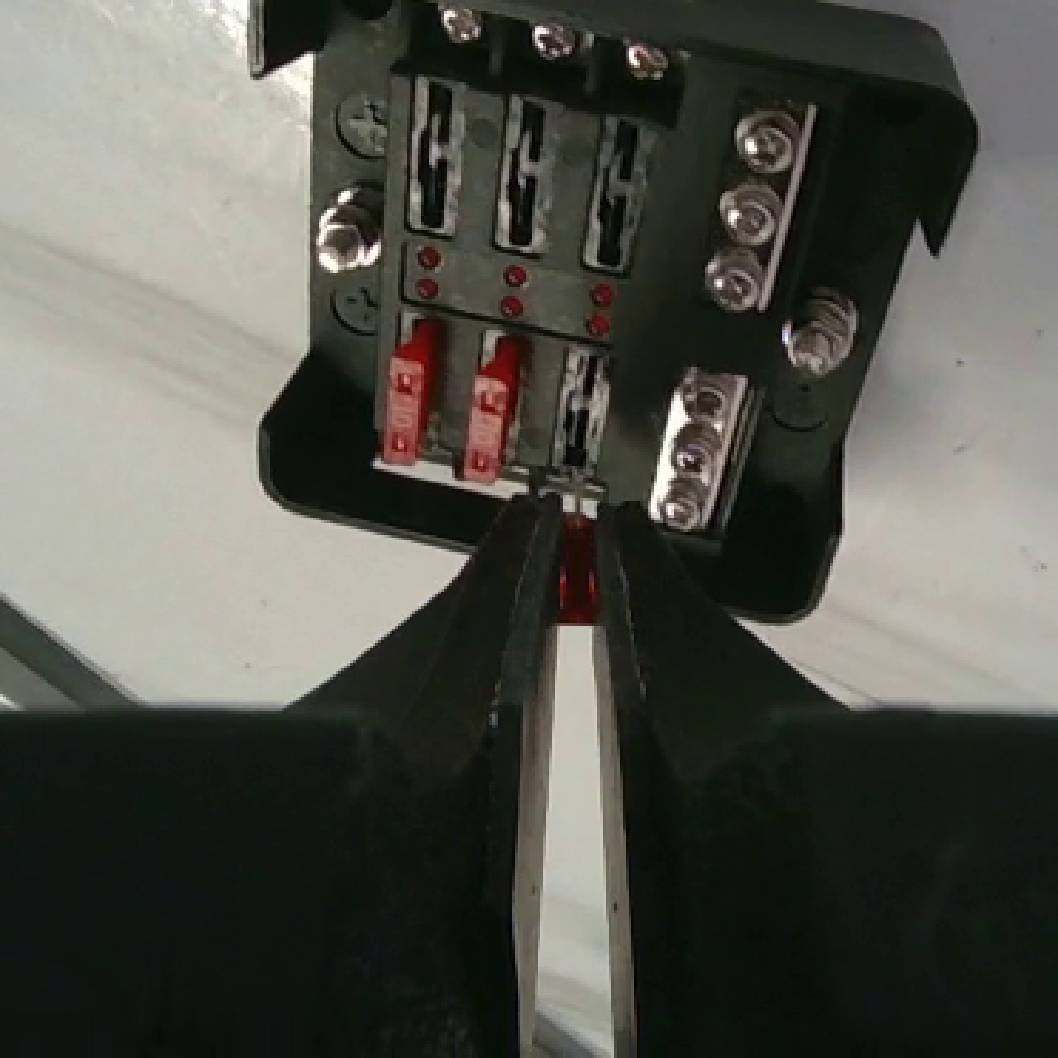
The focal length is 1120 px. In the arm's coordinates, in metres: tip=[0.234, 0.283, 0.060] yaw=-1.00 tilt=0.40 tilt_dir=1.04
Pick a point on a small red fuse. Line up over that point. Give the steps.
Small red fuse: pixel (496, 382)
Going straight down, the gripper lands at: (592, 418)
Error right in the picture ≈ -0.012 m
Error up in the picture ≈ 0.010 m
Picture right, in the arm's axes = (cos(yaw), sin(yaw)) = (cos(-1.00), sin(-1.00)) = (0.540, -0.841)
Picture up, in the arm's axes = (-sin(yaw), cos(yaw)) = (0.841, 0.540)
Move = error right × picture right + error up × picture up = -0.012 × (0.540, -0.841) + 0.010 × (0.841, 0.540) = (0.002, 0.015) m
Goal = tip + move = (0.234, 0.283) + (0.002, 0.015) = (0.236, 0.298) m
Length of the move = √(0.002² + 0.015²) = 0.015 m
Lined up to begin with (within 0.02 m)? 0.015 < 0.02, so yes
